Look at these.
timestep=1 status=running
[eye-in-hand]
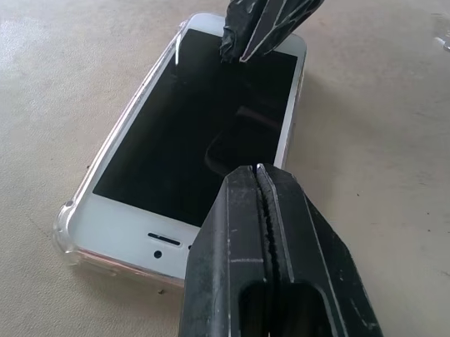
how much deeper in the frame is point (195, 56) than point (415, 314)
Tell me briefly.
Looks like 4.1 cm.
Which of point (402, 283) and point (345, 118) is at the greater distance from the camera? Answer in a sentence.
Point (345, 118) is further.
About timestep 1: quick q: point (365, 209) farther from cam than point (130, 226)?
yes
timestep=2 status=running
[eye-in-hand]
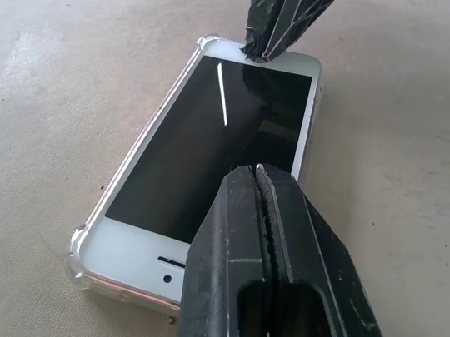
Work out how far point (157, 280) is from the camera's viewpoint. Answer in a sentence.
It's about 9.2 cm away.
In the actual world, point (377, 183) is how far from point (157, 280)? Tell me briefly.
Best guess: 9.1 cm.
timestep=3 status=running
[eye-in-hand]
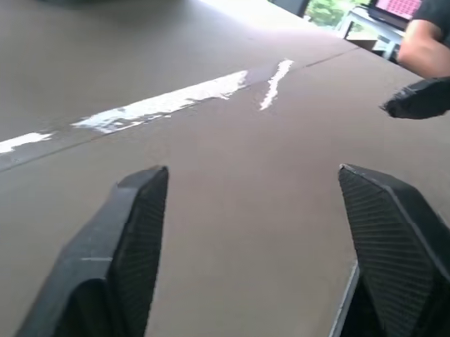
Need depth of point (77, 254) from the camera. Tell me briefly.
Somewhere near 6.2 cm.
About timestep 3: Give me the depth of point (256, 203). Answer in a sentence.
The camera is 20.5 cm from point (256, 203).
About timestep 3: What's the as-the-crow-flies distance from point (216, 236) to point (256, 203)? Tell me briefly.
Approximately 4.1 cm.
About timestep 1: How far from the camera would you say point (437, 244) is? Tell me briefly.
About 11.5 cm from the camera.
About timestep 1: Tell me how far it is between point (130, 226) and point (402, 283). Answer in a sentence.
It comes to 8.7 cm.
